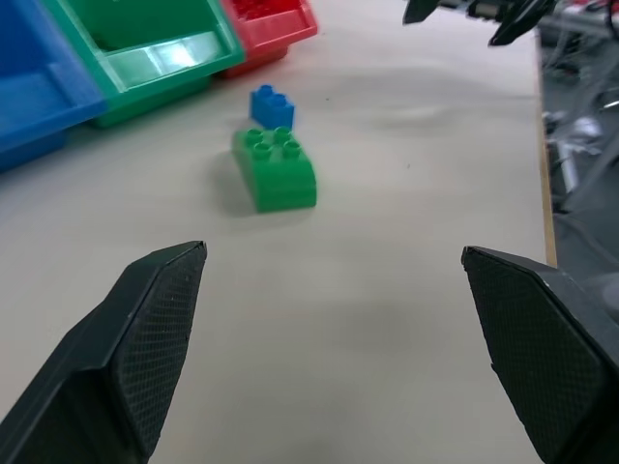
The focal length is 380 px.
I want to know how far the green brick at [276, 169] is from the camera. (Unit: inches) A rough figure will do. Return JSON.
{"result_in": 7}
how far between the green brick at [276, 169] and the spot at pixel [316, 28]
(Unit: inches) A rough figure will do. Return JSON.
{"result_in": 9}
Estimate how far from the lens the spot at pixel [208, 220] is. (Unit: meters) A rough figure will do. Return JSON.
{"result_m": 0.18}
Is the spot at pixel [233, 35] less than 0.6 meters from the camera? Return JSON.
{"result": true}
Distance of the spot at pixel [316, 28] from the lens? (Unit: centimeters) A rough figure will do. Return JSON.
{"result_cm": 36}
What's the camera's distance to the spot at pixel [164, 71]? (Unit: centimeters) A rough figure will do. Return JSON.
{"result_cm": 23}
